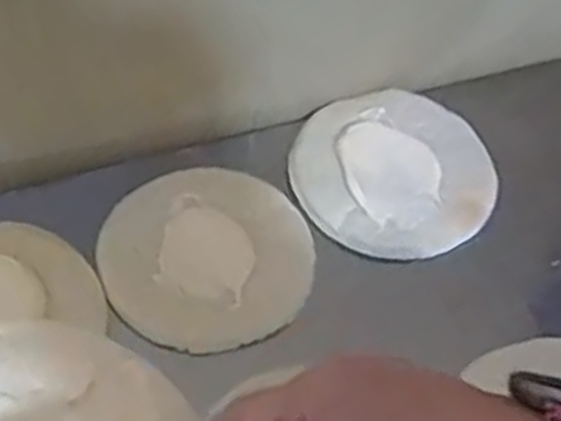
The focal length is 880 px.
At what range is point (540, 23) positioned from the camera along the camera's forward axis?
100.4cm

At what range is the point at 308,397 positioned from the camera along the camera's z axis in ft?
1.141

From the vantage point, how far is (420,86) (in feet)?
3.256

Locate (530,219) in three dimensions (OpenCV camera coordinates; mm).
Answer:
(237, 11, 911)

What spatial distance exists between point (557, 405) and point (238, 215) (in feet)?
1.756

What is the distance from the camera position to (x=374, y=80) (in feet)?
3.156

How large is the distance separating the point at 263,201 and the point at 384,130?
0.148m

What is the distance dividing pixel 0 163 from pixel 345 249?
0.357 m

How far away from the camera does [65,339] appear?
46.9cm

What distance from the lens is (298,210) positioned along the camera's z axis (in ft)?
2.890

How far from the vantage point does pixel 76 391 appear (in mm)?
435

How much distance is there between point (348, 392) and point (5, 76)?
0.568 metres

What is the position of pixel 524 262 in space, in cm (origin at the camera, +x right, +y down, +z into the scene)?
(22.4, 5.1, 87.3)

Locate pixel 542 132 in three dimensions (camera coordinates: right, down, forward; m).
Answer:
(0.264, -0.078, 0.978)

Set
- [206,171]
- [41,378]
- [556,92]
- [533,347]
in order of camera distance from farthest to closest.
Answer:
1. [556,92]
2. [206,171]
3. [533,347]
4. [41,378]

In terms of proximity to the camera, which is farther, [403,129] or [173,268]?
[403,129]

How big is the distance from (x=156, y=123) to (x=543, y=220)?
396 millimetres

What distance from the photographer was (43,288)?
0.789m

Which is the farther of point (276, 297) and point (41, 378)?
point (276, 297)

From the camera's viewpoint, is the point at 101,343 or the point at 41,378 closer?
the point at 41,378

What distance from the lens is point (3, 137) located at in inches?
33.28

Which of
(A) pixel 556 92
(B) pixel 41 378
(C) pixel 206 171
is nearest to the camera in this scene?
(B) pixel 41 378

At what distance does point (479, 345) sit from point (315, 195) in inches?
8.13
